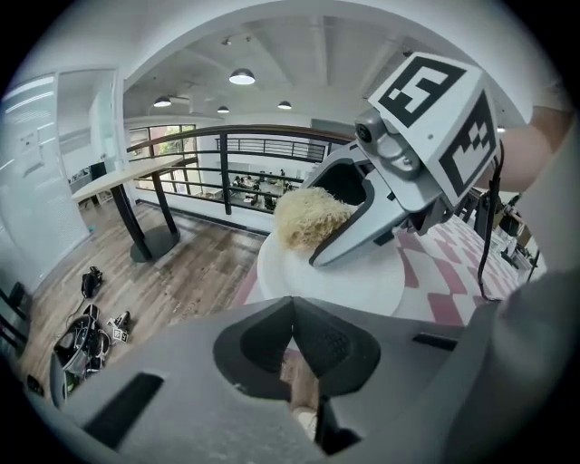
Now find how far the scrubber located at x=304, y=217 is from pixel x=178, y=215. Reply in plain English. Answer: 2.04 metres or so.
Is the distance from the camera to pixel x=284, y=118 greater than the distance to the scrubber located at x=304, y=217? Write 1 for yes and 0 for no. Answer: 1
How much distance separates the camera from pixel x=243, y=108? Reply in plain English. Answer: About 5.24 metres from the camera.
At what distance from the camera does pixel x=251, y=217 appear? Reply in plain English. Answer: About 1.48 metres.
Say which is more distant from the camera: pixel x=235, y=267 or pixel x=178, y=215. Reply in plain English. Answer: It would be pixel x=178, y=215.
